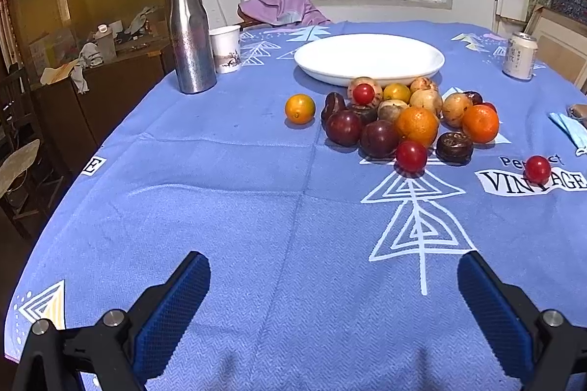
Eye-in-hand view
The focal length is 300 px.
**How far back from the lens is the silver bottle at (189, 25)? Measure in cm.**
40.8 cm or so.

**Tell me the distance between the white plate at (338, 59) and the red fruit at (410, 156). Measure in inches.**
approx 13.0 in

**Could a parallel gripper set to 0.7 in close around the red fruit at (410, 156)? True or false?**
False.

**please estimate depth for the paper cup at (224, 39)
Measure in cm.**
About 49.7 cm.

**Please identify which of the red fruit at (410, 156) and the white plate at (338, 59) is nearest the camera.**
the red fruit

